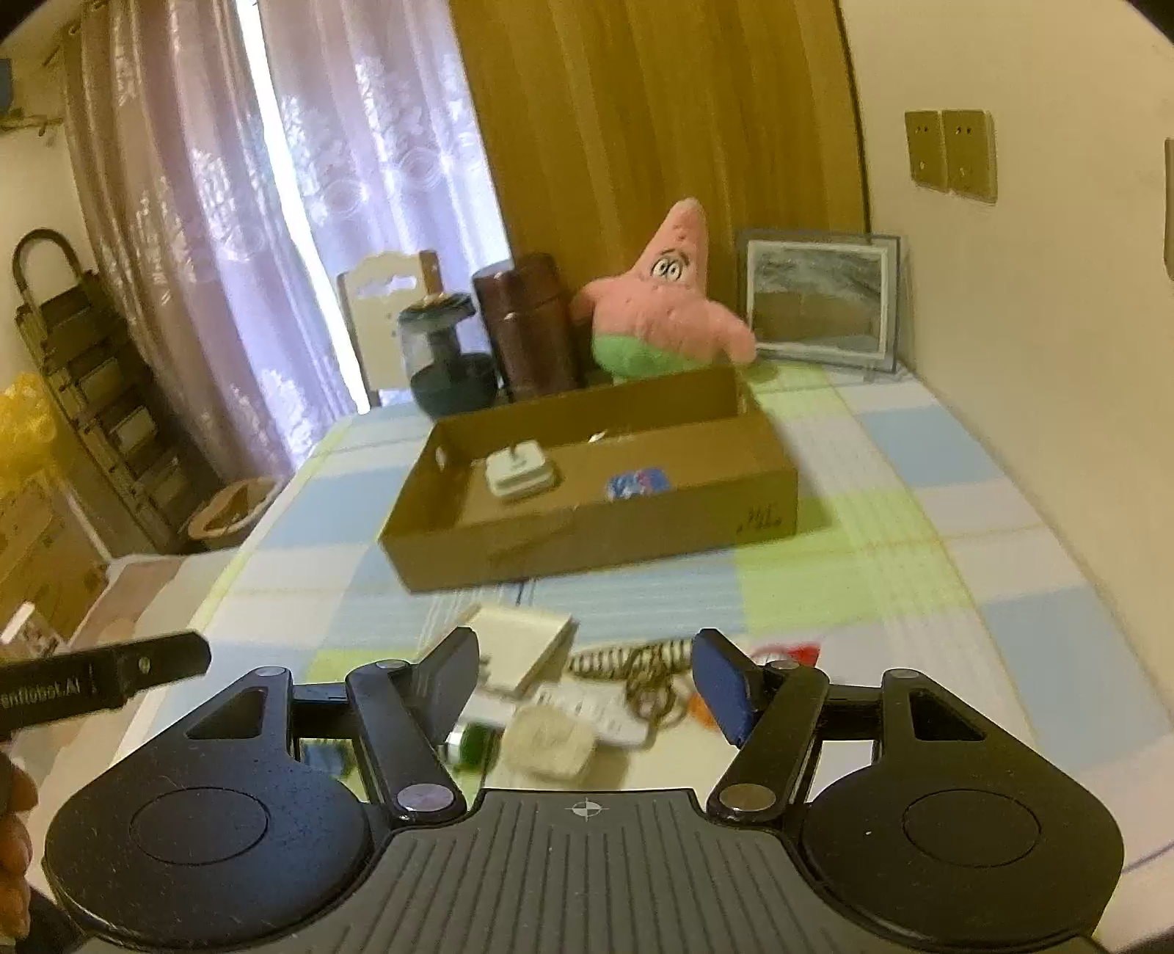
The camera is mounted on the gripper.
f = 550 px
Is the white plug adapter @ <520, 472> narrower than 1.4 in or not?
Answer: No
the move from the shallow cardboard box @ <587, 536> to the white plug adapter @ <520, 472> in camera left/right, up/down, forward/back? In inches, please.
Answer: Left 2.5 in, then up 2.2 in, then forward 4.4 in
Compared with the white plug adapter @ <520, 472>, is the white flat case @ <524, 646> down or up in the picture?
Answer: Down
